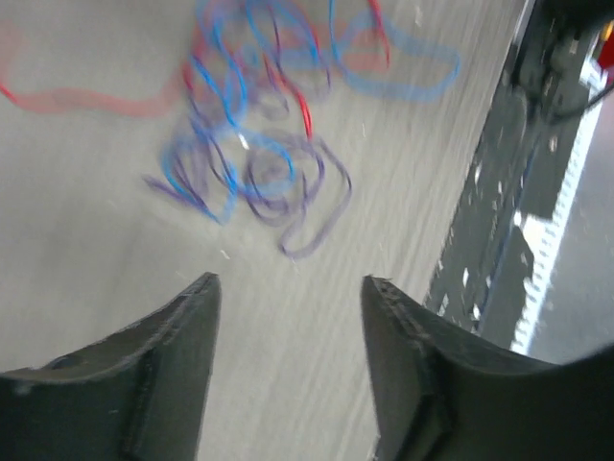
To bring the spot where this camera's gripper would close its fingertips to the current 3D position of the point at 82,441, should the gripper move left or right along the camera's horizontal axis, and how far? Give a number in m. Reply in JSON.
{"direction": "left", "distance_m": 0.026}

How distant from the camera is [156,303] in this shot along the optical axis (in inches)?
10.91

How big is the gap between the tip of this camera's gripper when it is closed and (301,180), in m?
0.17

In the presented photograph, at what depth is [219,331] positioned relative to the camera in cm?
29.2

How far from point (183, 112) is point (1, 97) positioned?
10.5cm

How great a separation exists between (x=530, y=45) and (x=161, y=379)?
43.2 cm

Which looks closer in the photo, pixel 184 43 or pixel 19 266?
pixel 19 266

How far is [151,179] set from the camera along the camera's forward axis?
0.28 m

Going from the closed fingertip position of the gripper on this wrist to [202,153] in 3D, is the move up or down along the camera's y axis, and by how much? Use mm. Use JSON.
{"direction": "up", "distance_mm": 72}

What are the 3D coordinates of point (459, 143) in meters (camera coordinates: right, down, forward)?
(0.134, -0.076, 0.364)

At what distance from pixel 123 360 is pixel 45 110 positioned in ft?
0.79

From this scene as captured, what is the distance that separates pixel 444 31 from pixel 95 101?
11.24 inches

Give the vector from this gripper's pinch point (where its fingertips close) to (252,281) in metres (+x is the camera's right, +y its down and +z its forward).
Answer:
(-0.035, 0.018, 0.151)

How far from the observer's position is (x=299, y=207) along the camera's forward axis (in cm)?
31.2

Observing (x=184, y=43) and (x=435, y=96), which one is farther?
(x=435, y=96)

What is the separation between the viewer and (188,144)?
0.28 m

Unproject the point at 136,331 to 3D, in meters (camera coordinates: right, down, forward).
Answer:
(-0.038, 0.022, 0.091)

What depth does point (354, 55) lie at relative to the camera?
32.6cm

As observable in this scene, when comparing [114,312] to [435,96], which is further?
[435,96]

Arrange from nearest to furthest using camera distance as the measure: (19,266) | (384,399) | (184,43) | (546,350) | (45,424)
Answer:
1. (45,424)
2. (384,399)
3. (19,266)
4. (184,43)
5. (546,350)

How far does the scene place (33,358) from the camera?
9.91 inches

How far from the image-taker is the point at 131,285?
0.891ft

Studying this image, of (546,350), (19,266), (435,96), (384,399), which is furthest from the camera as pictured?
(546,350)

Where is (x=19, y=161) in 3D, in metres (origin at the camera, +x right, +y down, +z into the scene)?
(-0.174, -0.042, 0.248)

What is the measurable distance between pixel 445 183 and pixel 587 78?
206 mm

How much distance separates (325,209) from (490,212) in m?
0.16

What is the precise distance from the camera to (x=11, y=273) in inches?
9.73
